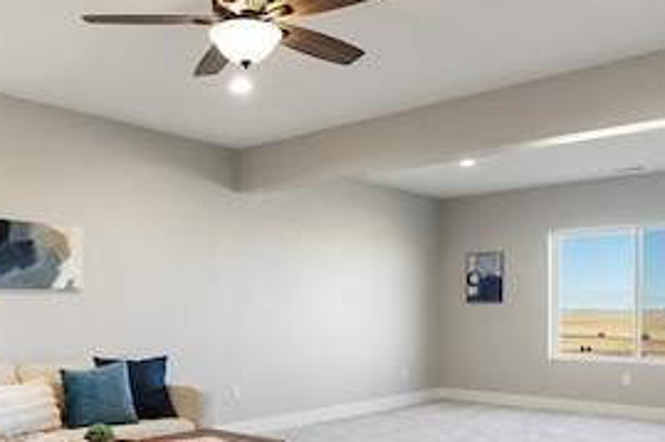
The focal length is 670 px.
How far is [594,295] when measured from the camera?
26.2ft

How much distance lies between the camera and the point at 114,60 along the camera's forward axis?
4.14 meters

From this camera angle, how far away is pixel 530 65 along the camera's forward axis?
174 inches

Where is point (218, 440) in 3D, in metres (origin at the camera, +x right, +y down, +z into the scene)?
(-0.63, 1.21, 3.49)

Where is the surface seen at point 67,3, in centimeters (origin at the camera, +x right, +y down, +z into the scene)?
(-132, -104, 341)

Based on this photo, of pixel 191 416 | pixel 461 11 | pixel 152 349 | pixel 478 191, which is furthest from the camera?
pixel 478 191

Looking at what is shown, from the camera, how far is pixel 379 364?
25.7 ft

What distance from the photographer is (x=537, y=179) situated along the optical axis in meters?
7.80

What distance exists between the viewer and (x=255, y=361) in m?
6.31

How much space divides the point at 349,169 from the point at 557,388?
13.5 feet

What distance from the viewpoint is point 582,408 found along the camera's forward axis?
7.63 m

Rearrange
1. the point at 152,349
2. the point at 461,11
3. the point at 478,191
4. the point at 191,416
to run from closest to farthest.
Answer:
1. the point at 461,11
2. the point at 191,416
3. the point at 152,349
4. the point at 478,191

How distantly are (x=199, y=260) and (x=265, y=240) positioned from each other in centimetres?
89

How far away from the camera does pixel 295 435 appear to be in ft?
19.9

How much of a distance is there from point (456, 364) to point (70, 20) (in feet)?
21.5

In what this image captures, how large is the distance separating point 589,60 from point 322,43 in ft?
6.51

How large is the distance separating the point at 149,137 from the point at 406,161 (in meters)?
2.12

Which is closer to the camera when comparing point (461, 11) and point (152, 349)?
point (461, 11)

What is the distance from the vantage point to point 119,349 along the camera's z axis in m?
5.17

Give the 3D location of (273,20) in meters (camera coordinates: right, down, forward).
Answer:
(-0.26, -0.80, 2.93)

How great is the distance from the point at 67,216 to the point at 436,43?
9.43 feet

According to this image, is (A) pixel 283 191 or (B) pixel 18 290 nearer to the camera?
(B) pixel 18 290

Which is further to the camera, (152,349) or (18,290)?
(152,349)
